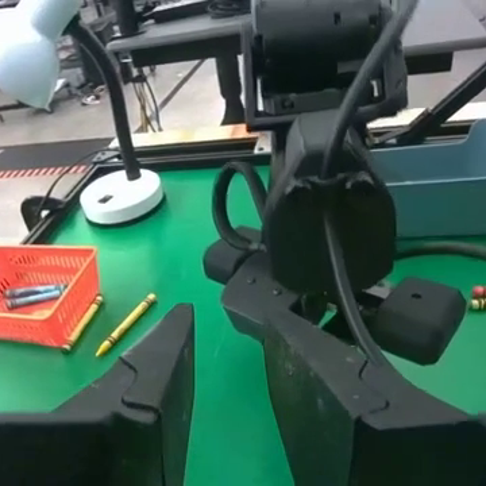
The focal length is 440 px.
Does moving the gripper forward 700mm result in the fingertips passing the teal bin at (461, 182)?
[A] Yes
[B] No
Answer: [A] Yes
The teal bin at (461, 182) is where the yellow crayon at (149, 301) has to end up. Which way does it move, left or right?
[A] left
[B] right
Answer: [B] right
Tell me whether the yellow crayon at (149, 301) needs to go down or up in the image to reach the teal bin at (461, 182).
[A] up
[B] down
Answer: [A] up
